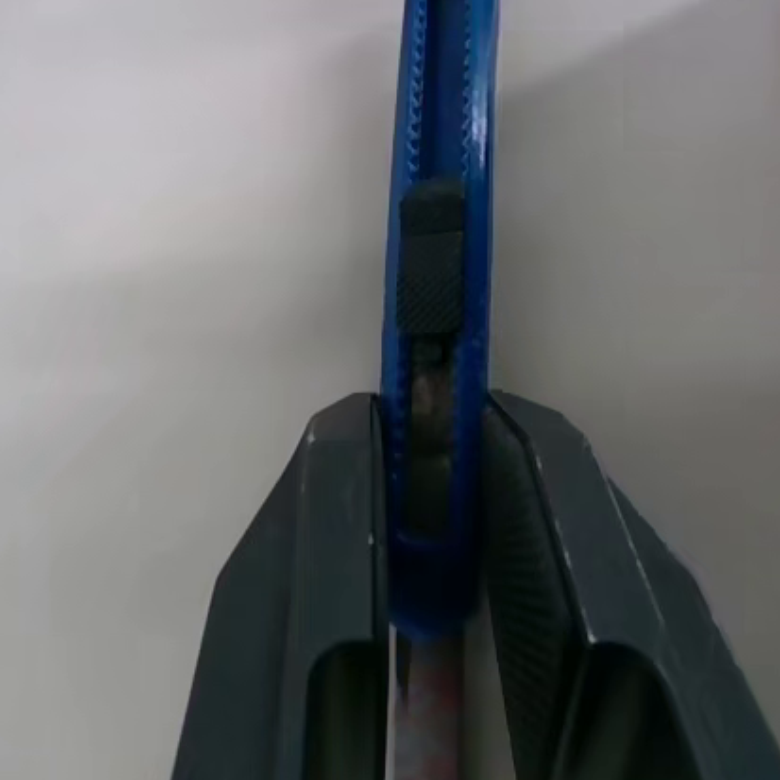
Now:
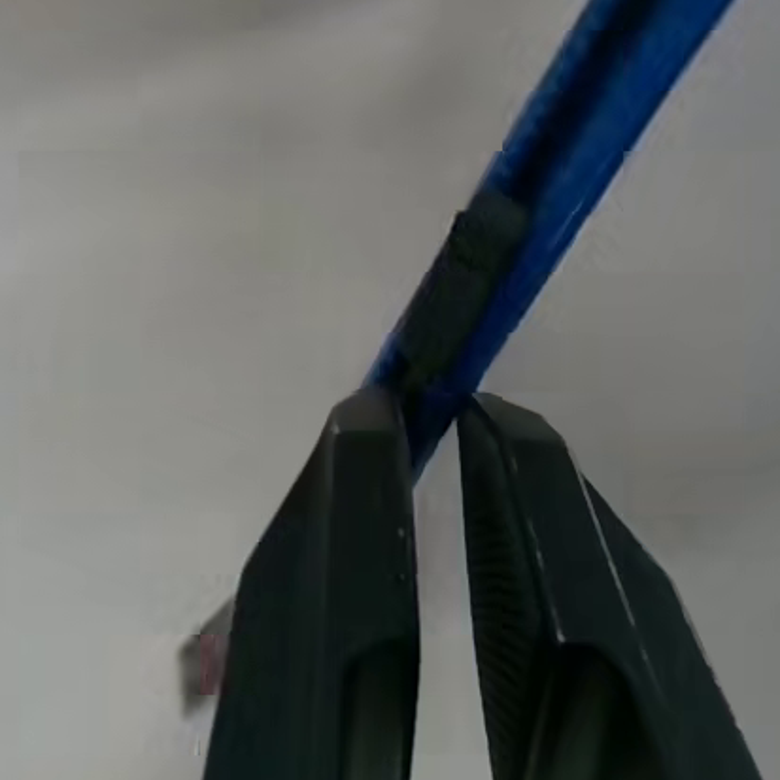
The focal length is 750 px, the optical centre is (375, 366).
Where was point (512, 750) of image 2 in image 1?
on the gripper
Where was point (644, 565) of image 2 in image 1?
on the gripper
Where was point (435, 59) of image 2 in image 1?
out of view
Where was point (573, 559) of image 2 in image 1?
on the gripper
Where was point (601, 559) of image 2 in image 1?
on the gripper
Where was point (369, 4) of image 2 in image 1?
out of view
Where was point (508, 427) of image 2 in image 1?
on the gripper
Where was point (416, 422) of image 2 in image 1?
on the gripper
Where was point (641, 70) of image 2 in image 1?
moved
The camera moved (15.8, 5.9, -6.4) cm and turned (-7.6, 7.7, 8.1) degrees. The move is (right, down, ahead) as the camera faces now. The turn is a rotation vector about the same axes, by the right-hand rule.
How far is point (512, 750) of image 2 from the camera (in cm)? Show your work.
Same point in image 1: it moves with the camera, so can't triangulate
Depth by eye ≈ 6.7 cm
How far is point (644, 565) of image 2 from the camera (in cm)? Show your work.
Same point in image 1: it moves with the camera, so can't triangulate
Depth by eye ≈ 6.7 cm
